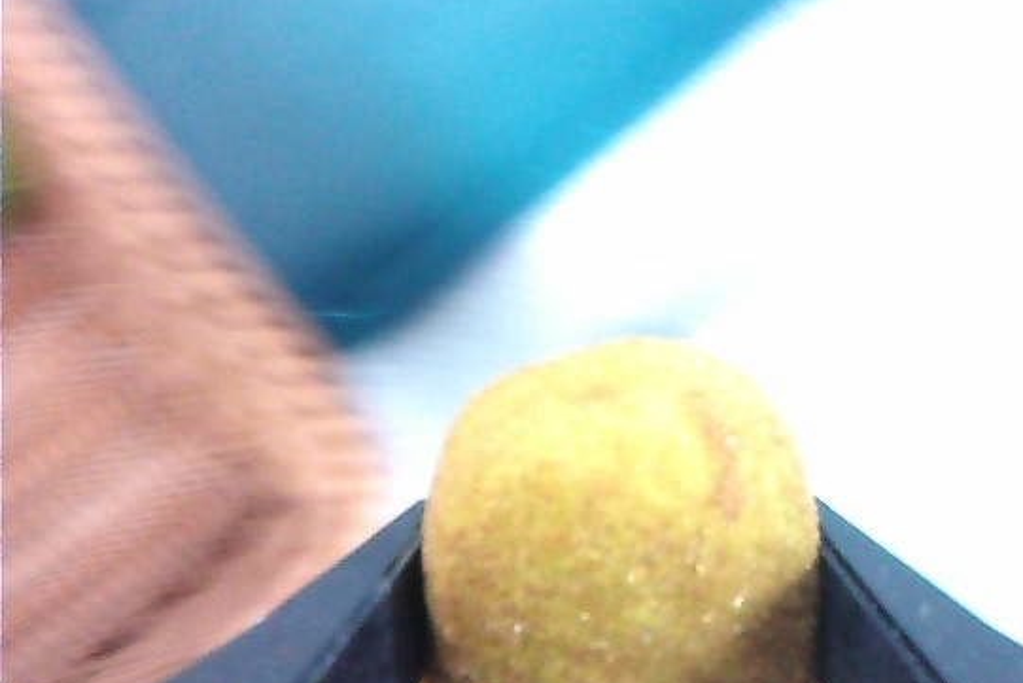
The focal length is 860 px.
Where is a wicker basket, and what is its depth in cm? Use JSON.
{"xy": [191, 470], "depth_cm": 25.8}
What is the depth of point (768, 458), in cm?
9.8
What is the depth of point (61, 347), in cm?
25.9
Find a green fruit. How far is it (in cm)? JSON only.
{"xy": [624, 526], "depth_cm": 8.8}
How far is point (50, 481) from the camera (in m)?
0.249
